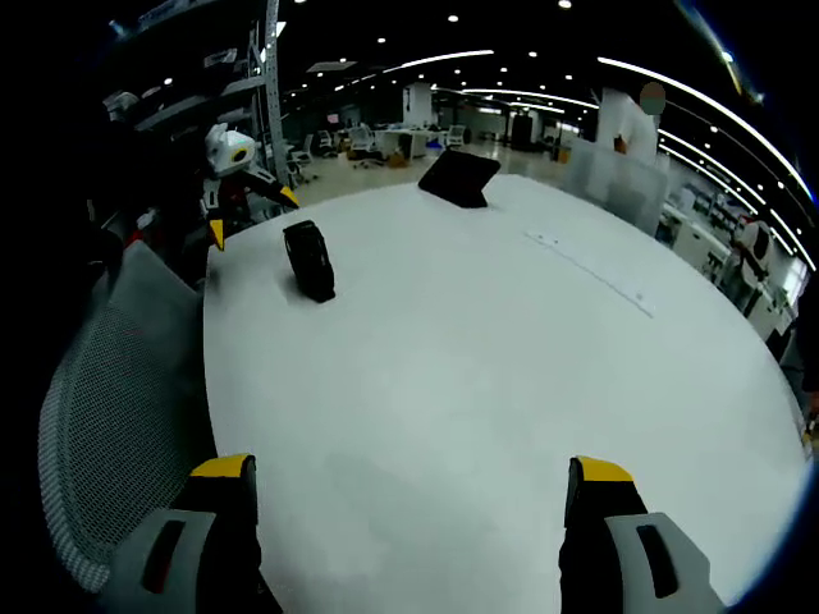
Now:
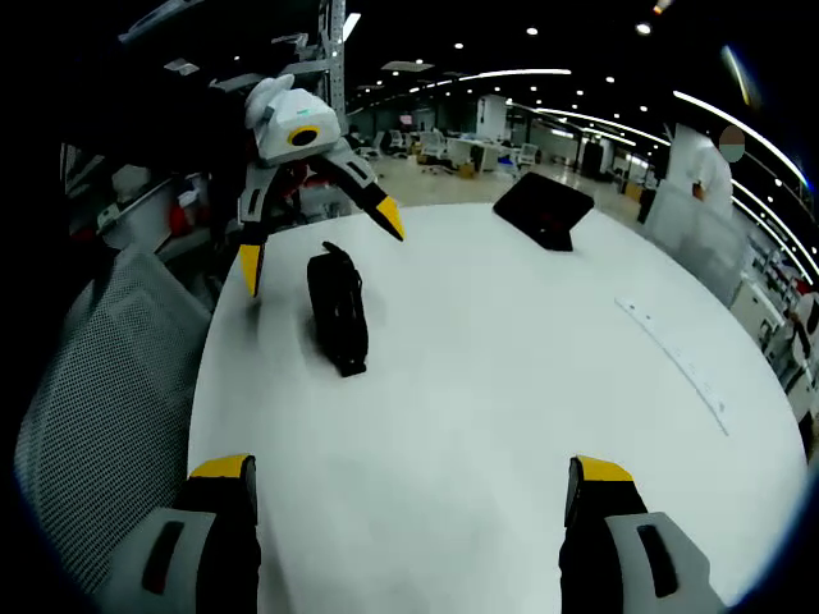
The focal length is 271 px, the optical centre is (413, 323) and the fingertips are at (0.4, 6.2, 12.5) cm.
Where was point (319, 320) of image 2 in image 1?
[297, 270]
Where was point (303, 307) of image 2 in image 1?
[280, 270]
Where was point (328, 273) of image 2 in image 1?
[300, 233]
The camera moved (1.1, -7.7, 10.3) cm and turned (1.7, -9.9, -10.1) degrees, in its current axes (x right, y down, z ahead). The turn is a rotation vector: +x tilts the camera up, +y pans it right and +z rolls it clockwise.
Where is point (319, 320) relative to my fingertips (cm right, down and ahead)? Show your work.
Match in image 1: (297, 270)
Lens distortion: too large to triangulate
Depth ≈ 25.5 cm
Right of the camera ≈ -9.2 cm
Down from the camera ≈ -0.3 cm
From the fingertips = (right, down, depth) − fingertips = (-9.2, -0.3, 25.5) − (0.4, 6.2, 12.5) = (-9.6, -6.5, 13.0) cm
Between the fingers? no
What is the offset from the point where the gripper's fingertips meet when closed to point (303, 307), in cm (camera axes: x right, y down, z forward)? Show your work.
Match in image 1: (280, 270)
Lens distortion: too large to triangulate
Depth ≈ 31.1 cm
Right of the camera ≈ -13.3 cm
Down from the camera ≈ -1.9 cm
From the fingertips = (right, down, depth) − fingertips = (-13.3, -1.9, 31.1) − (0.4, 6.2, 12.5) = (-13.7, -8.1, 18.6) cm
Between the fingers? no
